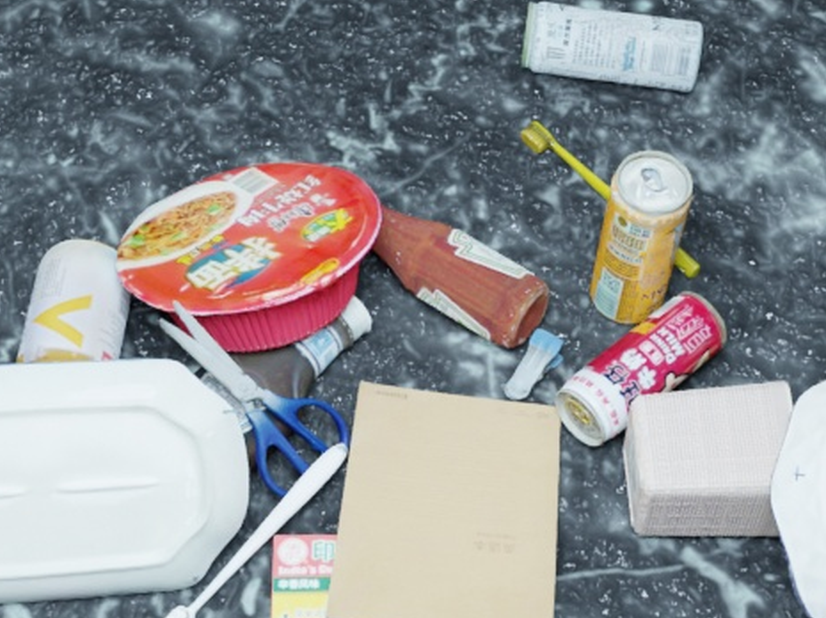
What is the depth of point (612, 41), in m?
1.329
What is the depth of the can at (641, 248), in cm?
120.2
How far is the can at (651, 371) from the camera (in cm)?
119.9
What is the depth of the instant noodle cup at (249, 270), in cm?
118.3
